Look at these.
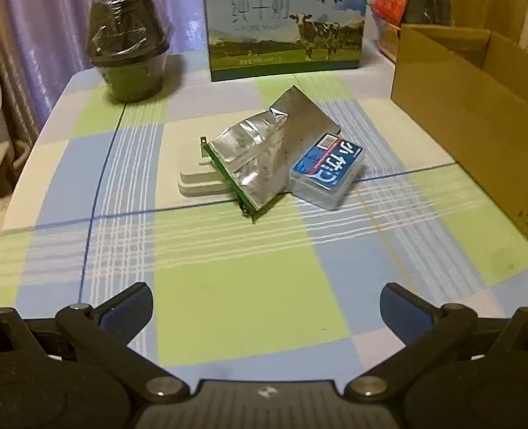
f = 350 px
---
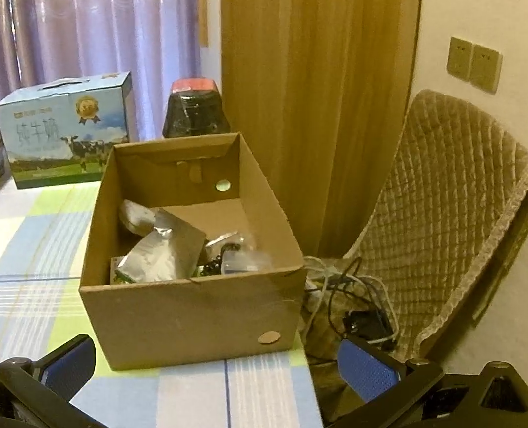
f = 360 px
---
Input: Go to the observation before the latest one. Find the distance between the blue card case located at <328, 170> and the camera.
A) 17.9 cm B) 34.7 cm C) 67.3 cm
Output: B
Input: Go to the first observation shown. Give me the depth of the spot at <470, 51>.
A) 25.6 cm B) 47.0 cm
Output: B
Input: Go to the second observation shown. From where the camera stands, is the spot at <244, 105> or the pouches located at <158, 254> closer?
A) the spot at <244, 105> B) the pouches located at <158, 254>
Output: B
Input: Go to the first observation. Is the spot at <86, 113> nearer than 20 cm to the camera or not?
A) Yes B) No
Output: B
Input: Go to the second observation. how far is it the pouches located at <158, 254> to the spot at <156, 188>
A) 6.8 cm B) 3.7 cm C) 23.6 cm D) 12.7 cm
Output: C
